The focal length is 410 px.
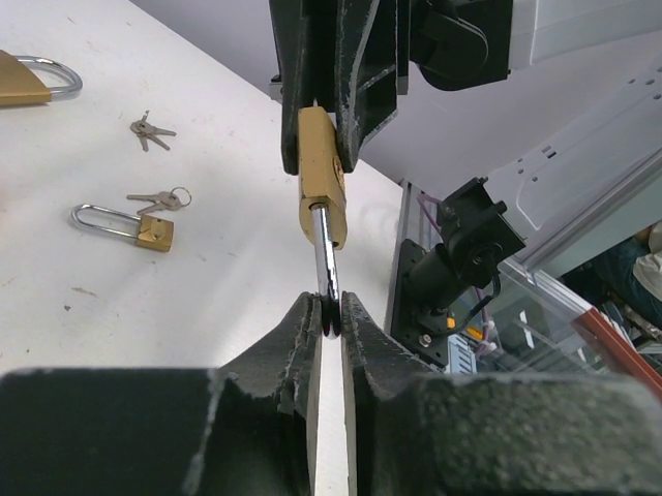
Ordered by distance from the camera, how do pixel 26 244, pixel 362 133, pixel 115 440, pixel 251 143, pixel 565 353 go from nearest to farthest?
pixel 115 440 → pixel 362 133 → pixel 26 244 → pixel 251 143 → pixel 565 353

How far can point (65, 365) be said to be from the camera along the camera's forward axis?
9.28 inches

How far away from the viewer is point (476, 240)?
1.322 feet

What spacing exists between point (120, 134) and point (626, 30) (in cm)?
43.7

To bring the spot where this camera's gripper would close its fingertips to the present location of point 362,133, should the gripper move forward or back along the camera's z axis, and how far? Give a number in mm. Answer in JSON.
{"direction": "forward", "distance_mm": 43}

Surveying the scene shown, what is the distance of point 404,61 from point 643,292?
181.9 cm

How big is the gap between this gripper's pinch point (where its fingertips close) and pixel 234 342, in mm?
184

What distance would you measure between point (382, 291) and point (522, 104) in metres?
0.413

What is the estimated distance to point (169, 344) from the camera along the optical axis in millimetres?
279

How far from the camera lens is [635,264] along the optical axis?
1.577m

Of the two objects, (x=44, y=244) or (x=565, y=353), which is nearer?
(x=44, y=244)

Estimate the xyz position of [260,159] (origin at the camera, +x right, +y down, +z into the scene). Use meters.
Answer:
(-0.090, -0.117, 0.513)

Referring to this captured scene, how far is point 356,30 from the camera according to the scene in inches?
6.54

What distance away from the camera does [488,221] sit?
1.281ft

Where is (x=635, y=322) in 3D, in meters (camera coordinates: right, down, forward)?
(1.251, 0.291, 1.649)

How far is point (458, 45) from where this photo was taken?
26.3cm

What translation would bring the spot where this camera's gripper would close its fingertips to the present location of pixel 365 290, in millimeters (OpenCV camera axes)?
(37, 25, 297)

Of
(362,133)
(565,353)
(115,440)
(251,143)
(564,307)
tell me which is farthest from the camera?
(564,307)

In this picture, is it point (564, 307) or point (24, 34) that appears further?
point (564, 307)

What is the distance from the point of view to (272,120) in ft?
1.997

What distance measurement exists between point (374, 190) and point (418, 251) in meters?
0.134

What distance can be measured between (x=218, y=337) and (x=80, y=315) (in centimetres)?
9.3

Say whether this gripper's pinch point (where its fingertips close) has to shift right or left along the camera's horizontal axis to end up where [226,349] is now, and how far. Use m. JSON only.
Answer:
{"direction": "left", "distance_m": 0.078}

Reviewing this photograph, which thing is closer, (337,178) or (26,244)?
(337,178)

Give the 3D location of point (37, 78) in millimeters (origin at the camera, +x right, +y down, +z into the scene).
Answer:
(-268, -159, 365)

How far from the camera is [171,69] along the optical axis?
0.545m

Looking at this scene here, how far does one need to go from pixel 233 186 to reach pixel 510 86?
46.9 centimetres
